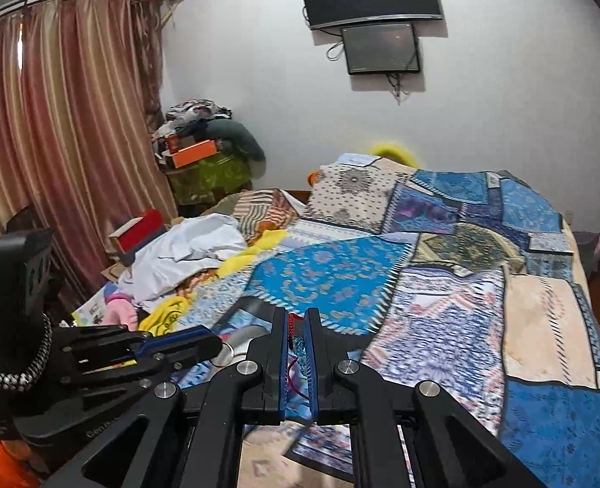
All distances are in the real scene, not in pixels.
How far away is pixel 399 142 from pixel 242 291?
1330 mm

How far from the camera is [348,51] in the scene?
1.111m

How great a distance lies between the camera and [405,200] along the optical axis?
0.663 m

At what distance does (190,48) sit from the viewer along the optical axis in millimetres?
1524

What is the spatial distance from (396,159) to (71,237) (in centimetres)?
208.9

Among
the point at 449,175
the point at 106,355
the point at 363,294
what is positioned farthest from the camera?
the point at 449,175

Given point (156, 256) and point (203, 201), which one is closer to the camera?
point (156, 256)

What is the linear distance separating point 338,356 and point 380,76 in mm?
1524

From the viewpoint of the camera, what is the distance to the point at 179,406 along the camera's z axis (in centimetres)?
6.1

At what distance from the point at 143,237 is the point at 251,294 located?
3.255 feet

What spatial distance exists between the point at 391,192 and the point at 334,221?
0.180m

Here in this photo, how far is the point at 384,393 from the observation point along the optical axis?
0.216 ft

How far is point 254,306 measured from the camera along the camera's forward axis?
367 mm

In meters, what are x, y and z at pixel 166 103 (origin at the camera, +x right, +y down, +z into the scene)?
(-1.132, -1.228, 1.805)

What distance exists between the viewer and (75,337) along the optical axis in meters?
0.126

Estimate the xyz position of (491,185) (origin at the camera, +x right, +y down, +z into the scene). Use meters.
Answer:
(0.603, -0.189, 0.647)

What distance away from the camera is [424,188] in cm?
69.0

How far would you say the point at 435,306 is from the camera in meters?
0.290

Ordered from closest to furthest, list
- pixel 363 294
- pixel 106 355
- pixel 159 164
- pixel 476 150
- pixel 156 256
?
1. pixel 106 355
2. pixel 363 294
3. pixel 156 256
4. pixel 476 150
5. pixel 159 164

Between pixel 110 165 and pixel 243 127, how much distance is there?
3.243 feet

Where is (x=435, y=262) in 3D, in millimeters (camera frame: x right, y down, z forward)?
(224, 28, 392)

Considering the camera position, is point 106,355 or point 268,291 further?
point 268,291
